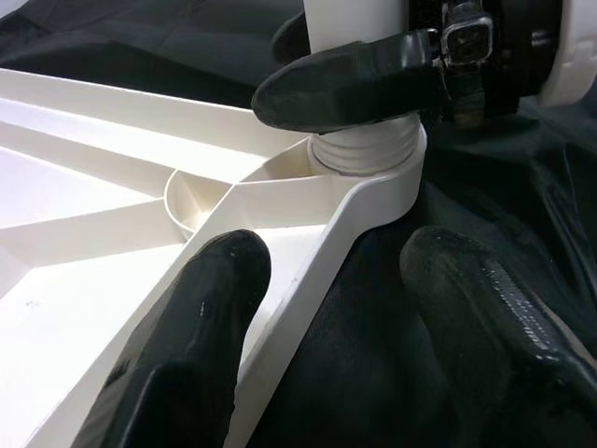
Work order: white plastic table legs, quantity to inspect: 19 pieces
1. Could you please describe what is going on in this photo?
A white plastic piece with raised ribs and a rounded corner lies on dark, wrinkled fabric. A white cylindrical part stands at its corner, with a black gripper finger beside it near the top. Two more dark, rounded fingers reach in from the bottom of the view.
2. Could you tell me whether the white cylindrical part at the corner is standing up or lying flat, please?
Standing up
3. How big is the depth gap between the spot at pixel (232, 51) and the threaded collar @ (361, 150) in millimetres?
Approximately 154 mm
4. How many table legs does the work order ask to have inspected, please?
The work order asks for 19 pieces to be inspected.
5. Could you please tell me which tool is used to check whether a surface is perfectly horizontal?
A spirit level
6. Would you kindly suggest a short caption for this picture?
Robot gripper at a white plastic corner
